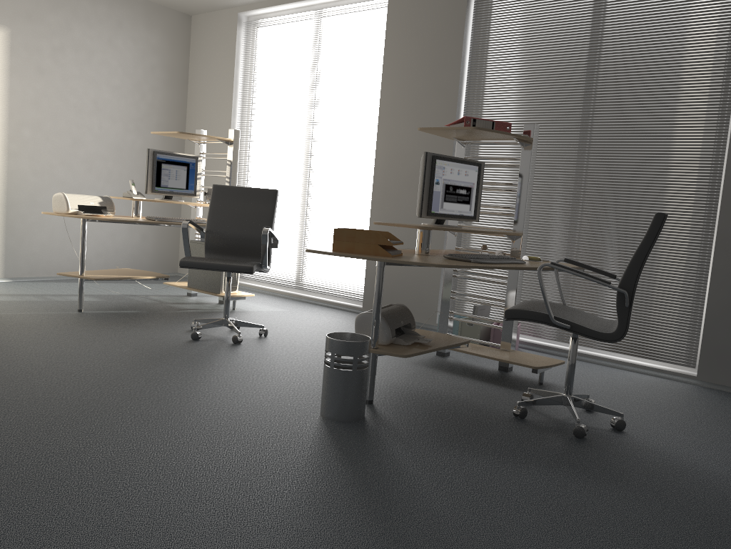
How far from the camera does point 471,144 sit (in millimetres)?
4187

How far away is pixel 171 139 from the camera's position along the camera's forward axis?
23.8 feet

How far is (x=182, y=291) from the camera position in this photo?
631 cm

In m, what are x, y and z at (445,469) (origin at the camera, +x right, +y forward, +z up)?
(0.30, 2.40, -0.74)

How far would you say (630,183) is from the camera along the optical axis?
443 centimetres

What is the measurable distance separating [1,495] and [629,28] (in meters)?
4.53

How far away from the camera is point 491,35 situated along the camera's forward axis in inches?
199

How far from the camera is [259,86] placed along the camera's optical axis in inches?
265

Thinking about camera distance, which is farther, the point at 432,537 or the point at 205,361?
the point at 205,361

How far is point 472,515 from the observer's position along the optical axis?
2045mm

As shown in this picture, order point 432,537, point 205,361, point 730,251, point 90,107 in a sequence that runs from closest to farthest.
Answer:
1. point 432,537
2. point 205,361
3. point 730,251
4. point 90,107

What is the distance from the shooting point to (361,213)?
605cm

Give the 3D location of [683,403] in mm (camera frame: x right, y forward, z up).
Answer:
(1832, 3647, -742)

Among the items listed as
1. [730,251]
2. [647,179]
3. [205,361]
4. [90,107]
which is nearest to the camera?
[205,361]

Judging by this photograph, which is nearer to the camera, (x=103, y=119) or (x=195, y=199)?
(x=195, y=199)

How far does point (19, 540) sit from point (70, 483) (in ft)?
1.15

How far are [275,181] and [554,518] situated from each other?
5.26 m

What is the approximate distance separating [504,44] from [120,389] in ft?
12.5

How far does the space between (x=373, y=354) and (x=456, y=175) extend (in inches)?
50.6

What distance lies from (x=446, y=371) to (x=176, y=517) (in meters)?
2.32

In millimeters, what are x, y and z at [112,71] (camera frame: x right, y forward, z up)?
(-2631, 6583, 2104)

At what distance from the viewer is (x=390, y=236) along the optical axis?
330 cm

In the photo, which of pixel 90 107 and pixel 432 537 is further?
pixel 90 107
